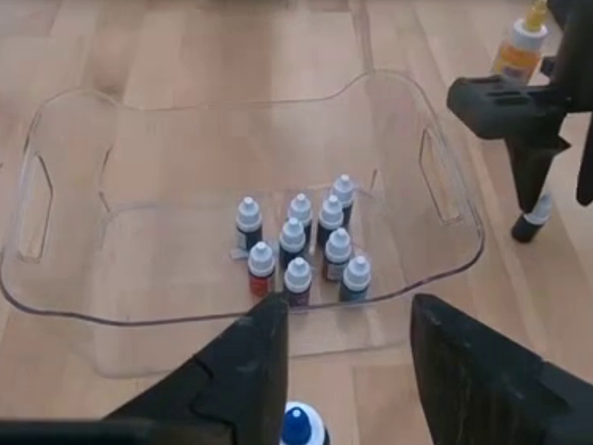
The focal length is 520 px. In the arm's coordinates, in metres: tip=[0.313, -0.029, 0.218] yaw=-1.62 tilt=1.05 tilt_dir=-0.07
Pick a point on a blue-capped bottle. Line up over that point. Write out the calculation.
Blue-capped bottle: pixel (298, 439)
Going straight down, the gripper lands: below the image
Error right in the image: about -0.005 m
Error up in the image: about 0.025 m
Image right, in the arm's axes = (cos(yaw), sin(yaw)) = (cos(-1.62), sin(-1.62)) = (-0.049, -0.999)
Image up, in the arm's axes = (-sin(yaw), cos(yaw)) = (0.999, -0.049)
Move = error right * image right + error up * image up = -0.005 * (-0.049, -0.999) + 0.025 * (0.999, -0.049) = (0.025, 0.004) m
New position = tip + move = (0.313, -0.029) + (0.025, 0.004) = (0.338, -0.025) m
Distance to move = sqrt(0.025^2 + 0.004^2) = 0.025 m
Lined up to begin with (within 0.02 m)? 0.025 >= 0.02, so no
